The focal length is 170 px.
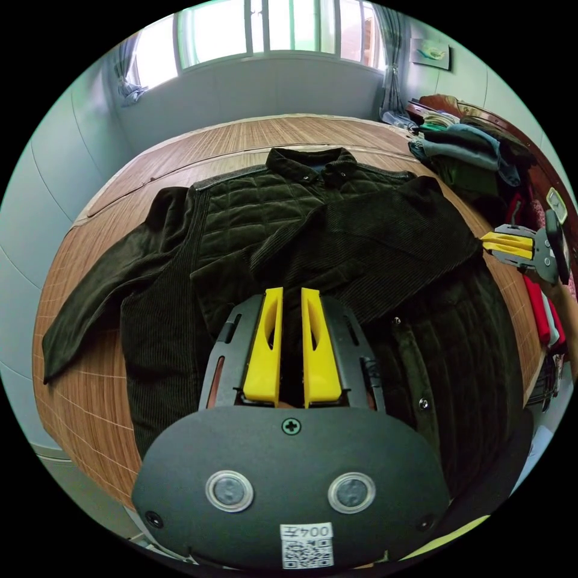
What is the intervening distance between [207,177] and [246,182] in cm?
14.6

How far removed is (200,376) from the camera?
0.142 metres

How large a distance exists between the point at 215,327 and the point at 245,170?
0.335 m

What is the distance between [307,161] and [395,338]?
1.316 ft

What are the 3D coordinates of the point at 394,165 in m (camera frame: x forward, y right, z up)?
(0.383, 0.330, 0.408)

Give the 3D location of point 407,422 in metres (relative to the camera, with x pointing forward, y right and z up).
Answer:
(0.117, 0.121, -0.132)

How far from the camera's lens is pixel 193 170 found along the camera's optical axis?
35.8 centimetres

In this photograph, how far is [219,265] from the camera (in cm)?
18.1

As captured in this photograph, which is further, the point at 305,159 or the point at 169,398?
the point at 305,159

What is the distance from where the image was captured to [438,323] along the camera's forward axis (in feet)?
0.539

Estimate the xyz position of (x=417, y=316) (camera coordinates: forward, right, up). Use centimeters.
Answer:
(16.9, 15.3, -2.8)

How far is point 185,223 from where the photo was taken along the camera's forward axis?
23.8 cm

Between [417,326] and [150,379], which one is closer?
[150,379]

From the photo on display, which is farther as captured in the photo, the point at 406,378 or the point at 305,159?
the point at 305,159

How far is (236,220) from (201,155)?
1.535 ft

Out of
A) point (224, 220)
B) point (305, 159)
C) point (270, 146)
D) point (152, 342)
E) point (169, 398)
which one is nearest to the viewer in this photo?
point (169, 398)

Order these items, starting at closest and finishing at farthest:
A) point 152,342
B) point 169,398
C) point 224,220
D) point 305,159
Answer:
1. point 169,398
2. point 152,342
3. point 224,220
4. point 305,159

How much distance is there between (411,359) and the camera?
147 millimetres

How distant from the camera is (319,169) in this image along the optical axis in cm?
31.1

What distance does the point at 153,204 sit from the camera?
23.3cm

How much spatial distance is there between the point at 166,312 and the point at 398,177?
56.1 cm

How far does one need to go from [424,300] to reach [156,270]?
365 millimetres

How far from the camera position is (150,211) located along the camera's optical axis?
9.40 inches
